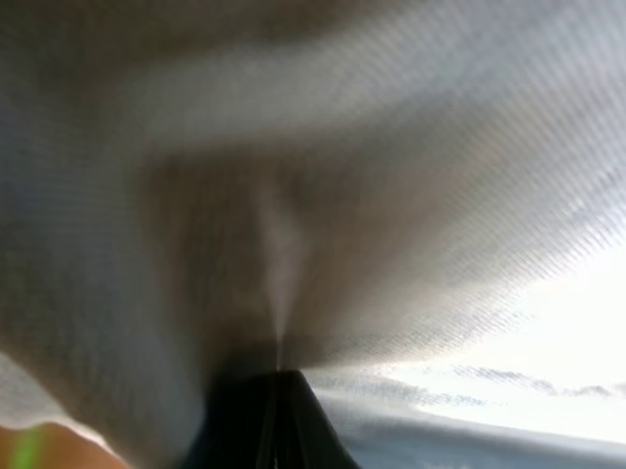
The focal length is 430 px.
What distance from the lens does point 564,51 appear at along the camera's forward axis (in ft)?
0.223

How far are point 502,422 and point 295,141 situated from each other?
10.7cm

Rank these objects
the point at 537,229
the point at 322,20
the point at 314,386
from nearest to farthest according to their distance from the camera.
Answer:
the point at 322,20 → the point at 537,229 → the point at 314,386

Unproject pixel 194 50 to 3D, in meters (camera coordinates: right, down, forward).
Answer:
(-0.019, -0.030, 0.067)

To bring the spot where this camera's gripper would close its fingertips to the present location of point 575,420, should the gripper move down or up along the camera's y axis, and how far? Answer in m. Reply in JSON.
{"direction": "down", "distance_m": 0.020}

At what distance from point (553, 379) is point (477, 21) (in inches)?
3.74

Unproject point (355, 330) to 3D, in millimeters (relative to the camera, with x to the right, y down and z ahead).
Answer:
(10, 23, 105)

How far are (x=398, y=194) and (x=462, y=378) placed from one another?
0.060 meters

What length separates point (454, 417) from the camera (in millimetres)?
127

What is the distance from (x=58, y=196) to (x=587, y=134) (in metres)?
0.097

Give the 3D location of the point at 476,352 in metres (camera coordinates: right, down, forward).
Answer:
(0.041, 0.030, 0.109)

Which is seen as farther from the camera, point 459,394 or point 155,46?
point 459,394

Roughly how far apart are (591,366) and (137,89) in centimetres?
12.4

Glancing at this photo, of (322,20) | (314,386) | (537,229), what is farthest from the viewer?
(314,386)

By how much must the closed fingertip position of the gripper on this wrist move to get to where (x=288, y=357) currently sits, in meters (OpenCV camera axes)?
(0.003, -0.002, 0.014)

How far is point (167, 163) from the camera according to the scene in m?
0.080

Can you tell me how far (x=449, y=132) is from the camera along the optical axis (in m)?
0.077

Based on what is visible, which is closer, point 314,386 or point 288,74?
point 288,74

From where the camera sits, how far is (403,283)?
9.7 centimetres

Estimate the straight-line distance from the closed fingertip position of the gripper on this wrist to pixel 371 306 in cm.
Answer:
2.9

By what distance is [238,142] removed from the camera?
7.8 cm

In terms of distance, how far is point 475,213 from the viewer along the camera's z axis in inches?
3.41

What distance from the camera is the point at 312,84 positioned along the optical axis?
2.82 inches

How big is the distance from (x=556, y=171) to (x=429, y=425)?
85mm

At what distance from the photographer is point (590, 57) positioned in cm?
6.9

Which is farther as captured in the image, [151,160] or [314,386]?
[314,386]

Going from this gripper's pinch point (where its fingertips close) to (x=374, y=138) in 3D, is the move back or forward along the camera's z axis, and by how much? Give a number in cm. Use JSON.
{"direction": "back", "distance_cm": 1.7}
